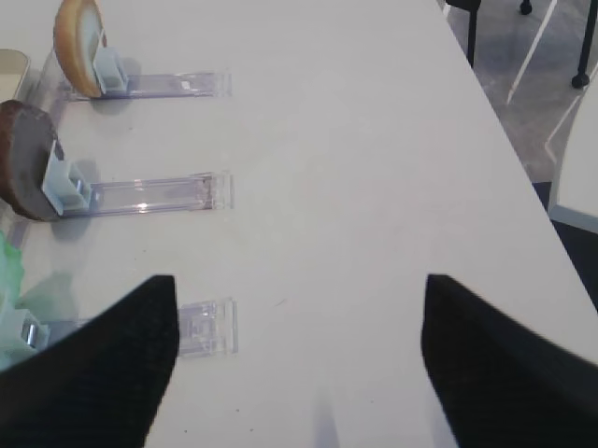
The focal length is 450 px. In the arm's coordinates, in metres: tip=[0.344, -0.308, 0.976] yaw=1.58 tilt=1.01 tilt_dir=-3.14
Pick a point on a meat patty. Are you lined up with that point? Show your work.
Meat patty: pixel (27, 159)
Where the gripper would land if it went straight down: (296, 442)
Offset right in the image ≈ -0.195 m
Offset up in the image ≈ 0.175 m
Image right, in the arm's axes = (cos(yaw), sin(yaw)) = (cos(1.58), sin(1.58)) = (-0.009, 1.000)
Image up, in the arm's axes = (-sin(yaw), cos(yaw)) = (-1.000, -0.009)
Move = offset right × image right + offset up × image up = -0.195 × (-0.009, 1.000) + 0.175 × (-1.000, -0.009) = (-0.173, -0.197) m
Goal = tip + move = (0.344, -0.308) + (-0.173, -0.197) = (0.171, -0.505) m
Distance to move = √((-0.173)² + (-0.197)²) = 0.262 m
Lined up (within 0.02 m)? 0.262 ≥ 0.02, so no
